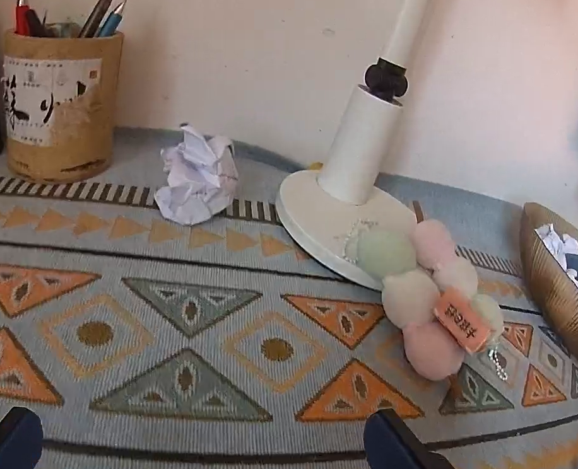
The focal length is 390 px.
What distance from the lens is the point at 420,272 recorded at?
0.846 feet

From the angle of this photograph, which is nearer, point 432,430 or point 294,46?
point 432,430

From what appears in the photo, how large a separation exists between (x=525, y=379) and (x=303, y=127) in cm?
31.1

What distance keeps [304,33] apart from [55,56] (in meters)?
0.21

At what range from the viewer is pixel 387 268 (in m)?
0.25

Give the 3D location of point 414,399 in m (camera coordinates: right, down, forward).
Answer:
(0.081, 0.095, 0.214)

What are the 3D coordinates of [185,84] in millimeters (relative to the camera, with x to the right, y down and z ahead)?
(-88, -144, 336)

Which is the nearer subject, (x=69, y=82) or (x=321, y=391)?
(x=321, y=391)

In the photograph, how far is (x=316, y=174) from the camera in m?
0.37

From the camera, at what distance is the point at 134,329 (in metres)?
0.19

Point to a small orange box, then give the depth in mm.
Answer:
(461, 318), 221 mm

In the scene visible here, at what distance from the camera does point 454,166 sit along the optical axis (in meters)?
0.44

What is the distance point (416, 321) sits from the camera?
0.23 m

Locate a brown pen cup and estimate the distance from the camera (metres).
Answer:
(62, 106), 0.234 metres

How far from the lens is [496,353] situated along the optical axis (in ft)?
0.93

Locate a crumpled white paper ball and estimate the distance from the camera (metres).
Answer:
(197,174), 0.261 metres

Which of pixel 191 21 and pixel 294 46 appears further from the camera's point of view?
pixel 294 46

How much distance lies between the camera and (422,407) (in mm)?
211

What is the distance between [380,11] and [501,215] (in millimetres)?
311

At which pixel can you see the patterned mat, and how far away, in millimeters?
(140, 333), 187 millimeters

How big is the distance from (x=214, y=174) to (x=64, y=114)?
0.12 metres
